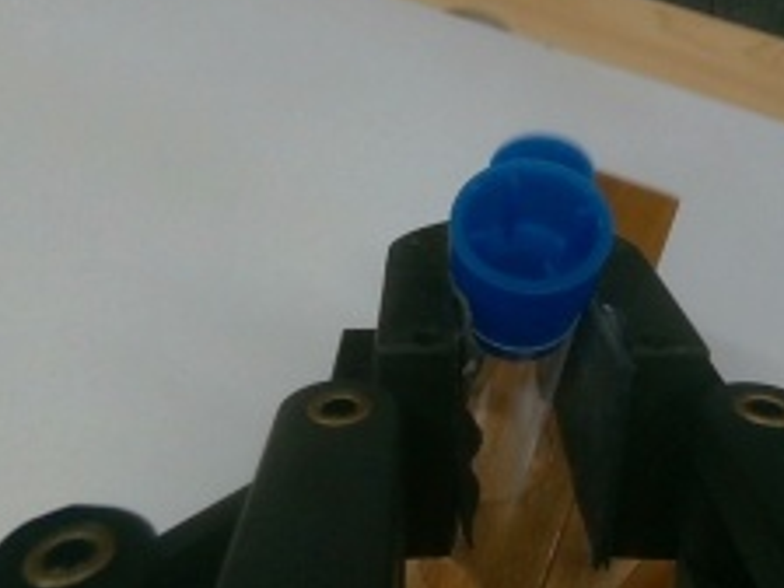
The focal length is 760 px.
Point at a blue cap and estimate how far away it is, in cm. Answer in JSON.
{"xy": [530, 215], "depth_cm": 8.7}
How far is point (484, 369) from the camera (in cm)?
9.1
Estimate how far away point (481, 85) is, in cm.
33.1
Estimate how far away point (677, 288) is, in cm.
26.3
